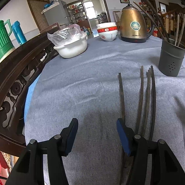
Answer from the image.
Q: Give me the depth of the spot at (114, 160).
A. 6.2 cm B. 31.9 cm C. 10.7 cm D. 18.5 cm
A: C
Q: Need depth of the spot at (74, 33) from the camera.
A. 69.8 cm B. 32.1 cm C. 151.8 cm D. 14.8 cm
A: B
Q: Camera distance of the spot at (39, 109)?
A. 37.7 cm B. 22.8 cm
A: B
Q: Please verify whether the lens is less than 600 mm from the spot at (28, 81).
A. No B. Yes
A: B
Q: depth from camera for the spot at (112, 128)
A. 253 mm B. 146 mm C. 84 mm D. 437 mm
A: B
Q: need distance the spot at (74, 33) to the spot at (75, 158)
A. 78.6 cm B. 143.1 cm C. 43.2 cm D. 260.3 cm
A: C
